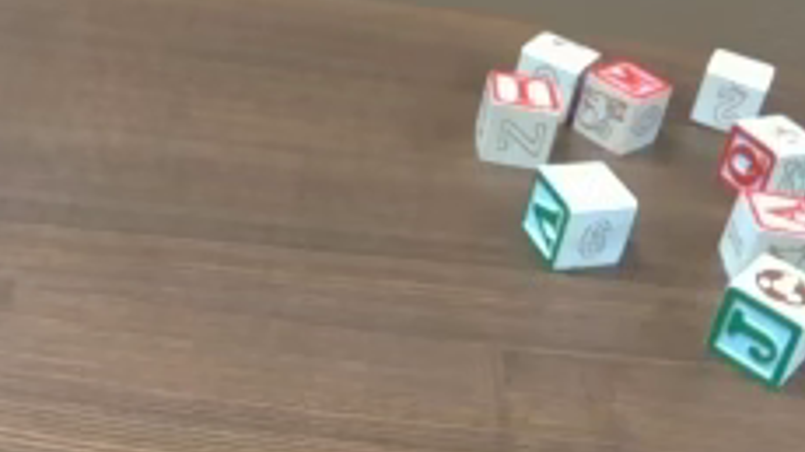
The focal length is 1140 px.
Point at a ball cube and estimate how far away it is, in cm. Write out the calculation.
Pixel: (582, 204)
Opposite edges: (526, 215), (635, 215)
Span in pixels = 635 − 526 = 109 px
True span ≈ 4.0 cm
Depth = focal length × true span ÷ span in pixels = 1140 × 4.0 ÷ 109 = 41.8 cm
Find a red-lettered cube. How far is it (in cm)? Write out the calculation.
Pixel: (621, 96)
Opposite edges: (582, 87), (660, 126)
Span in pixels = √((660 − 582)² + (126 − 87)²) = 87 px
True span ≈ 3.9 cm
Depth = focal length × true span ÷ span in pixels = 1140 × 3.9 ÷ 87 = 51.1 cm
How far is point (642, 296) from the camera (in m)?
0.418
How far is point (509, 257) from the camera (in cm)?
42.4
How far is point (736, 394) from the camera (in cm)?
38.0
